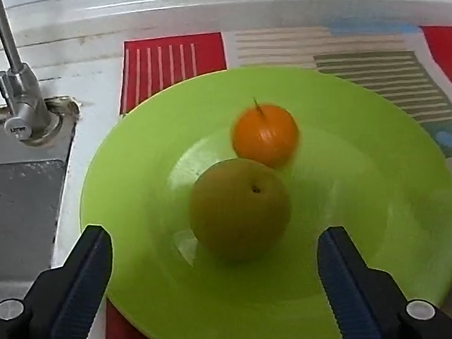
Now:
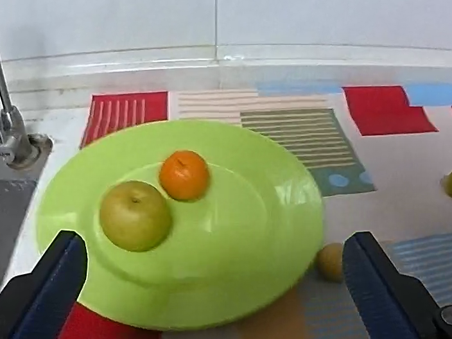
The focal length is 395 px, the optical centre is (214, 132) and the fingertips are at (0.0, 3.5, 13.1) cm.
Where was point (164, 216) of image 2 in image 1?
[283, 203]
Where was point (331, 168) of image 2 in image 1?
[433, 124]
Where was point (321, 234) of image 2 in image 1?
out of view
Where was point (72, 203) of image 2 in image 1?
[123, 190]
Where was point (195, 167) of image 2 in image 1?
[280, 127]
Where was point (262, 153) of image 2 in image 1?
[362, 106]
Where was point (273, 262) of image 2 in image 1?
[408, 252]
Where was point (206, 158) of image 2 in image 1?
[292, 113]
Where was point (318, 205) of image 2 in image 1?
[447, 172]
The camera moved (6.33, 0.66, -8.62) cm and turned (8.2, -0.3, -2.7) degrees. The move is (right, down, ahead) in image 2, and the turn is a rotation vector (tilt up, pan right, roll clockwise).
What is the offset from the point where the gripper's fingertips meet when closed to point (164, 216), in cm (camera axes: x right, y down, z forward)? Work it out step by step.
Same point in image 1: (283, 203)
Lens distortion: small
Without the rotation = (283, 203) rotated by (-8.2, 0.3, 2.7) degrees = (283, 267)
Parallax in x = 283 - 164 = 119 px
Pixels from centre = 283 - 214 = 69 px
Depth = (focal length * move right - pixels from centre * move ahead) / parallax = (395 * 6.33 - 69 * (-8.62)) / 119 = (2500.35 - (-594.78)) / 119 = 3095.13 / 119 = 26.0 cm
Right of the camera ≈ -3.4 cm
Down from the camera ≈ 5.7 cm
From the fingertips = (right, down, depth) - fingertips = (-3.4, 5.7, 26.0) - (0.0, 3.5, 13.1) = (-3.4, 2.2, 12.9) cm
Between the fingers? no
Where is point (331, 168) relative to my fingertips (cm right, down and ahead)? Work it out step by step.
Same point in image 1: (433, 124)
Lens distortion: too large to triangulate
Depth by eye ≈ 36.0 cm
Right of the camera ≈ 11.0 cm
Down from the camera ≈ 3.4 cm
From the fingertips = (right, down, depth) - fingertips = (11.0, 3.4, 36.0) - (0.0, 3.5, 13.1) = (11.0, -0.1, 22.9) cm
Between the fingers? no
